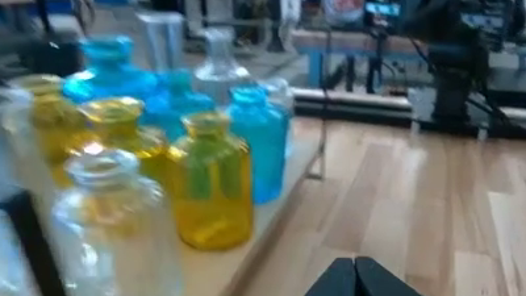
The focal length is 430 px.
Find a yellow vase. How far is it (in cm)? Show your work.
Position in the image: (208, 154)
Endpoints: (206, 112), (213, 249)
Span in the image = √((213 − 206)² + (249 − 112)²) = 137 px
Real span ≈ 10.1 cm
Distance from the camera = focal length × real span / span in the image = 430 × 10.1 / 137 = 31.7 cm
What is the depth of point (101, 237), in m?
0.231
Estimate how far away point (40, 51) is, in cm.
310.2
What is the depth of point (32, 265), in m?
0.131
